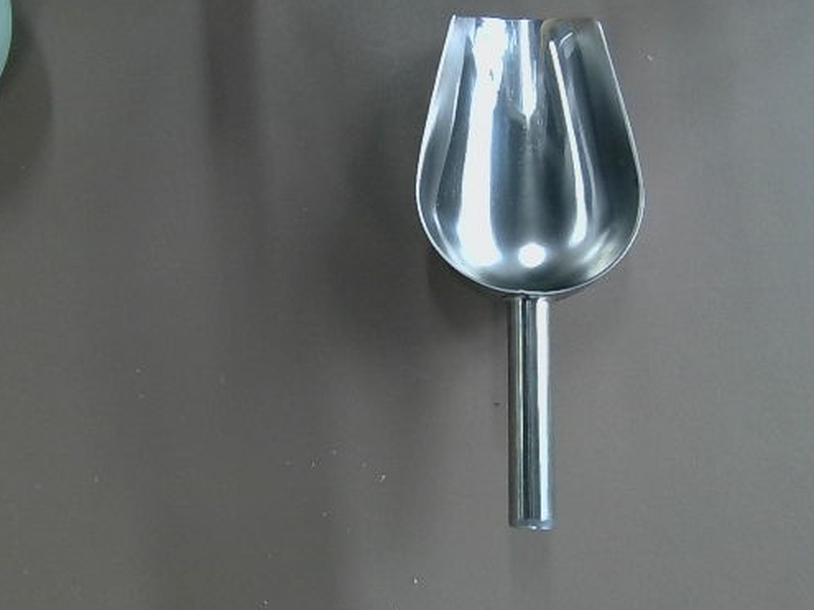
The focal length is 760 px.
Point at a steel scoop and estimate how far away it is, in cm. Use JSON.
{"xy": [531, 226], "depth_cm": 34.1}
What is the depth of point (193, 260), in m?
0.367
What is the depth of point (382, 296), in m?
0.365
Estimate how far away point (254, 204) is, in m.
0.369
